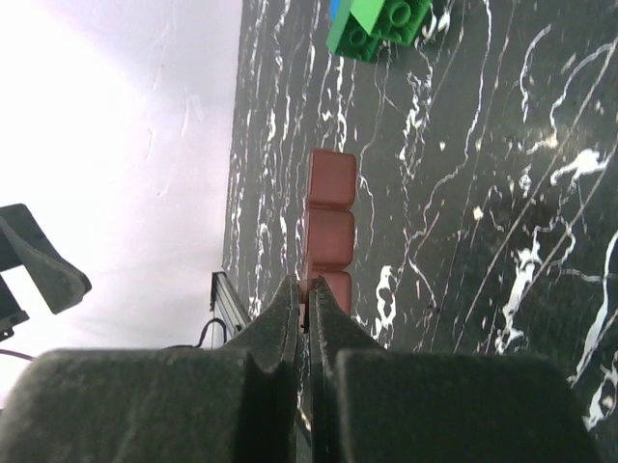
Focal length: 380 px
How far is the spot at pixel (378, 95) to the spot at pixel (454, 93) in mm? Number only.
80
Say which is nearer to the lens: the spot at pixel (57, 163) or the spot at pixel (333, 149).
spot at pixel (333, 149)
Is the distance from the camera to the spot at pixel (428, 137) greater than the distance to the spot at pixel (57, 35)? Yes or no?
no
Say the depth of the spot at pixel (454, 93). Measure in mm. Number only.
215
